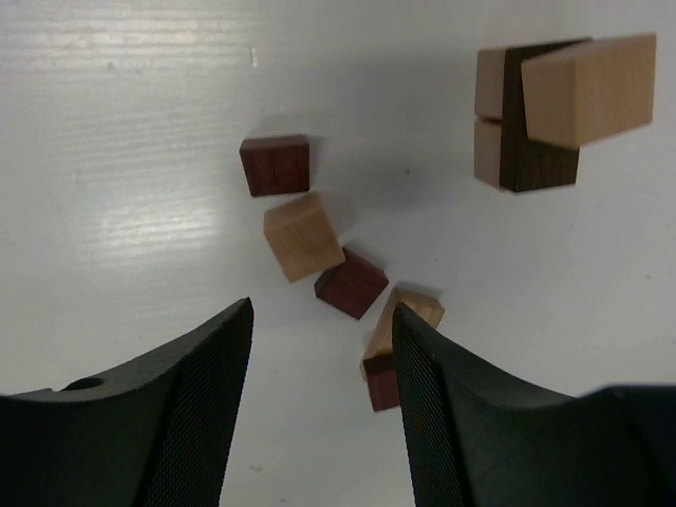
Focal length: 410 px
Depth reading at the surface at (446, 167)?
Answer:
0.216 meters from the camera.
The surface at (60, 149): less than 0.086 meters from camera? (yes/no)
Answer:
no
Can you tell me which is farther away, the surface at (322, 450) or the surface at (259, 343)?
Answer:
The surface at (322, 450), by depth.
